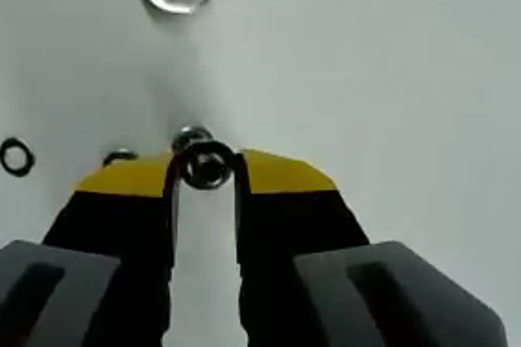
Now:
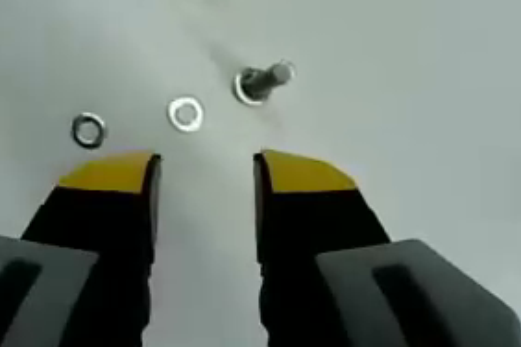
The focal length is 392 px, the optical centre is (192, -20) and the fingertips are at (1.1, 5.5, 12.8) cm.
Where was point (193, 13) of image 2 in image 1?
[162, 60]
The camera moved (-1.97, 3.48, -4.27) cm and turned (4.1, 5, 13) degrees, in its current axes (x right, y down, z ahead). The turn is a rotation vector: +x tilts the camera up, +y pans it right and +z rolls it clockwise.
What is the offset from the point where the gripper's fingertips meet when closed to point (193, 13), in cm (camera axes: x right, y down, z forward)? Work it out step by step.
Match in image 1: (162, 60)
Lens distortion: small
With the camera's turn undone = (162, 60) rotated by (-4.1, -5, -13) degrees = (149, 99)
Parallax in y = 99 - 13 = 86 px
Pixels from centre = 99 - (-20) = 119 px
Depth = (focal length × move down - pixels from centre × move ahead) / parallax = (392 × 3.48 - 119 × (-4.27)) / 86 = (1364.16 - (-508.13)) / 86 = 1872.29 / 86 = 21.8 cm
Right of the camera = (x - centre x) × depth / focal length = (193 - 192) × 21.8 / 392 = 0.1 cm
Down from the camera = (y - centre y) × depth / focal length = (13 - (-20)) × 21.8 / 392 = 1.8 cm
From the fingertips = (right, down, depth) - fingertips = (0.1, 1.8, 21.8) - (1.1, 5.5, 12.8) = (-1.0, -3.7, 9.0) cm
Between the fingers? no
